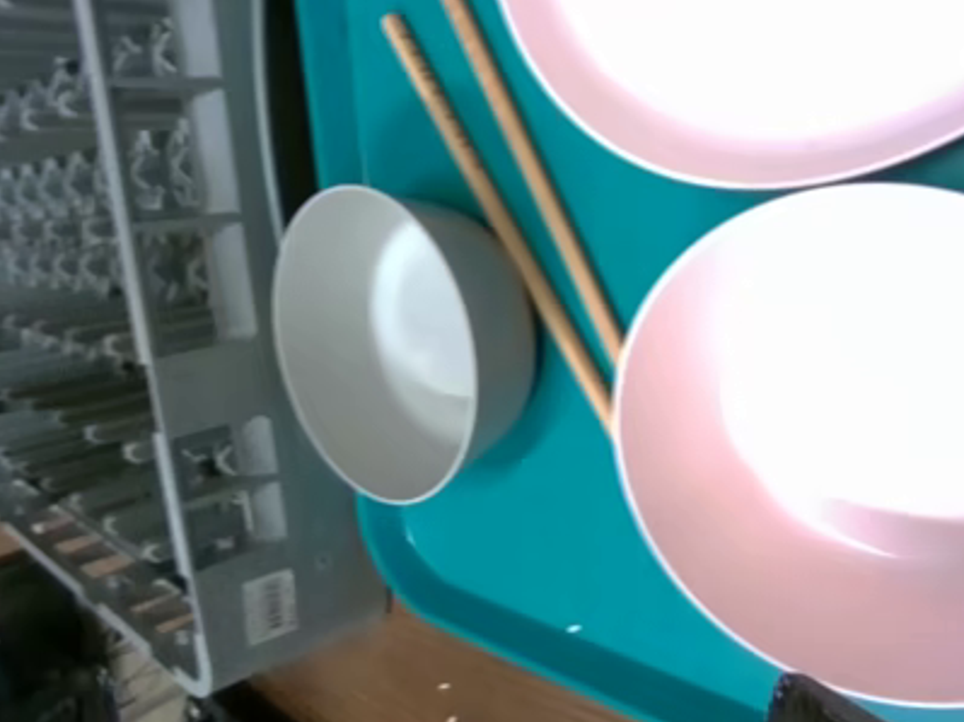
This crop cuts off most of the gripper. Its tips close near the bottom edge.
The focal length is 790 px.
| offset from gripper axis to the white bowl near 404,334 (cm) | 1.6 left / 3.5 down |
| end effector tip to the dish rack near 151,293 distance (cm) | 26.1 |
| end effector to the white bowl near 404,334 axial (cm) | 25.6 |
